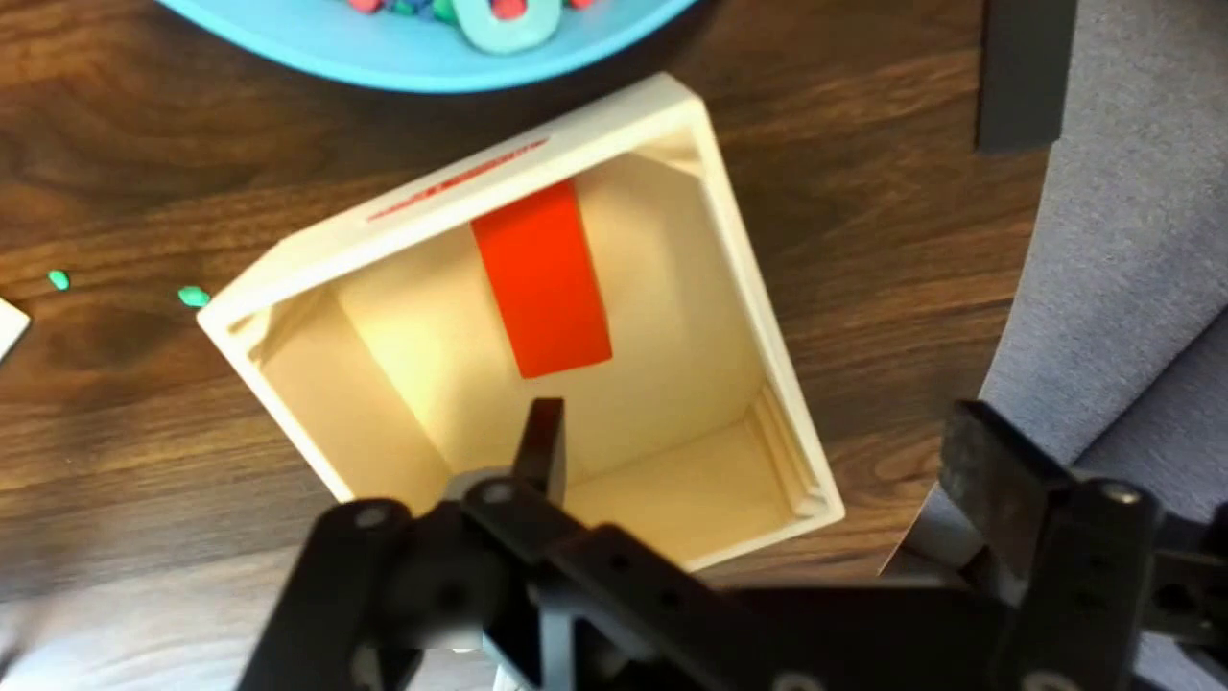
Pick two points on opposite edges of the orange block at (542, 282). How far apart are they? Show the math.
True size: about 3.2 cm
Edges: (494, 297), (593, 268)
Size in the image = sqrt((593 - 494)^2 + (297 - 268)^2) = 103 px
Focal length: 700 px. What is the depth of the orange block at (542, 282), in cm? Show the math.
Depth = focal length * true size / size in the image = 700 * 3.2 / 103 = 21.7 cm
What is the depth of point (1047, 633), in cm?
7.6
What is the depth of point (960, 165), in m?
0.227
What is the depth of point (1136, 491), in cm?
11.5
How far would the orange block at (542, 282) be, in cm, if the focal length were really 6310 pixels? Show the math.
Depth = focal length * true size / size in the image = 6310 * 3.2 / 103 = 196.0 cm
